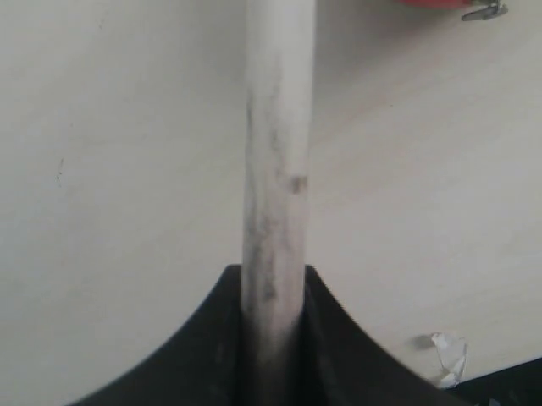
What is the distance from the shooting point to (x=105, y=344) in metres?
0.360

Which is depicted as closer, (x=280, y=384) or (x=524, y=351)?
(x=280, y=384)

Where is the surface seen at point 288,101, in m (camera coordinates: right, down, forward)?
(0.004, -0.015, 0.078)

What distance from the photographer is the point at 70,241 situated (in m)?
0.351

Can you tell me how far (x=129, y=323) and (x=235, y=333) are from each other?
0.995ft

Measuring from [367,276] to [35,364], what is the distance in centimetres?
31.3

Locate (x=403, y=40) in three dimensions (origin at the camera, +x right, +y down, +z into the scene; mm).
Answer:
(84, -90, 263)

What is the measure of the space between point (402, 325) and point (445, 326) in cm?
2.7

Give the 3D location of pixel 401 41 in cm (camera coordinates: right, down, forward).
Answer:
(8.3, -8.9, 26.3)

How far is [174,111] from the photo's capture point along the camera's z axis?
30.9 centimetres

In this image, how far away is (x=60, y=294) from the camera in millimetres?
363

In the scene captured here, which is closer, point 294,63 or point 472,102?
point 294,63

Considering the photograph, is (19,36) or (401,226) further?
(19,36)

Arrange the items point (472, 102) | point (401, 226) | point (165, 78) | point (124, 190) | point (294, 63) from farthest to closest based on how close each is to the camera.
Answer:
point (124, 190), point (165, 78), point (401, 226), point (472, 102), point (294, 63)

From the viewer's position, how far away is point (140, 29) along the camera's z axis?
30.4 centimetres

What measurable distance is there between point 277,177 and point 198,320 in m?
0.033

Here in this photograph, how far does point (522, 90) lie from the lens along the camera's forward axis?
25.1cm

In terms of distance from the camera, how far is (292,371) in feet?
0.289

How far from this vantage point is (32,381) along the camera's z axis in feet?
1.273

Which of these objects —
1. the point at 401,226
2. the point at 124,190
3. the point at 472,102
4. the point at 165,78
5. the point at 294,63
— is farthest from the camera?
the point at 124,190

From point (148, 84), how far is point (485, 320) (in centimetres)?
28.7

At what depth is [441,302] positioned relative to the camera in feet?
0.932

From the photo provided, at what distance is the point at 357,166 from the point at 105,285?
22.9 centimetres
